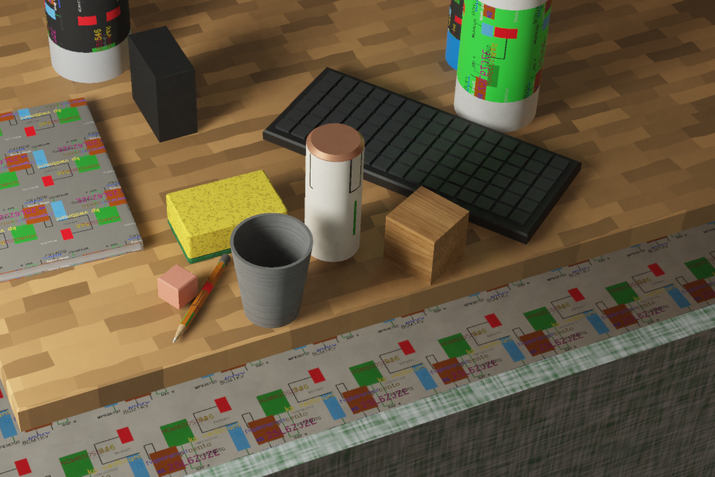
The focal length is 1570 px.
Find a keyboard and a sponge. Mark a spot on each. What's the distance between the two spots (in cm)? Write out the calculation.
Keyboard: at (433, 153), depth ≈ 158.9 cm
Sponge: at (218, 212), depth ≈ 148.2 cm
Gap across the image ≈ 21.8 cm
Depth gap = 158.9 − 148.2 = 10.7 cm
Total distance = √(gap across the image² + depth gap²) = √(21.8² + 10.7²) = 24.3 cm
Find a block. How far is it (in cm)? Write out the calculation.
Pixel: (425, 235)
Opposite edges: (405, 270), (445, 199)
Span in the image = √((445 − 405)² + (270 − 199)²) = 81 px
Physical span ≈ 7.7 cm
Distance from the camera = focal length × physical span / span in the image = 1570 × 7.7 / 81 = 149.2 cm
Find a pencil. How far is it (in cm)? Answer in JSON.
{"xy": [202, 295], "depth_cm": 144.2}
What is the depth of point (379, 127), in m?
1.619
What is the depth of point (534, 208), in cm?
153.4
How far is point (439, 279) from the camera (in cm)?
148.1
